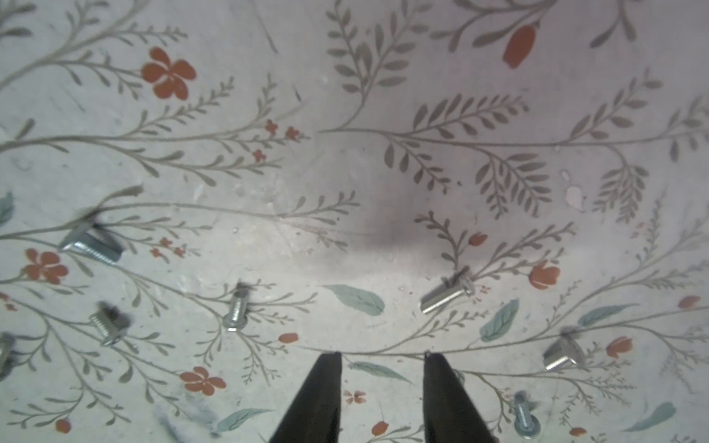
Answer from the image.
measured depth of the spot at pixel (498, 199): 0.103 meters
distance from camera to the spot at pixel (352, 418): 0.159 meters
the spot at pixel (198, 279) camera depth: 0.125 meters
